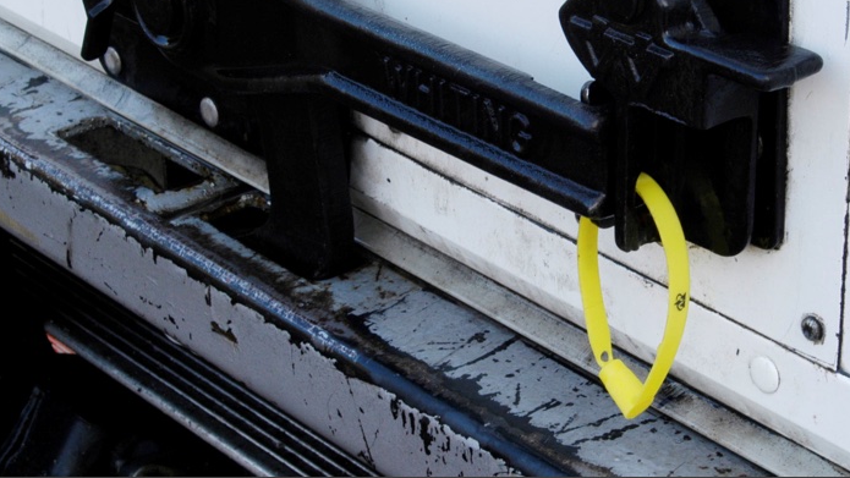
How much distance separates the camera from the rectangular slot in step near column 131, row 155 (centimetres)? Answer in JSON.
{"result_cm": 134.8}
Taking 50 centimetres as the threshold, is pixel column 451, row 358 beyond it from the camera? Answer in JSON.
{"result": true}
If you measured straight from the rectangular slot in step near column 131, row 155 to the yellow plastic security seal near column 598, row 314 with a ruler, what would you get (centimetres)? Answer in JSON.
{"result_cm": 39.2}
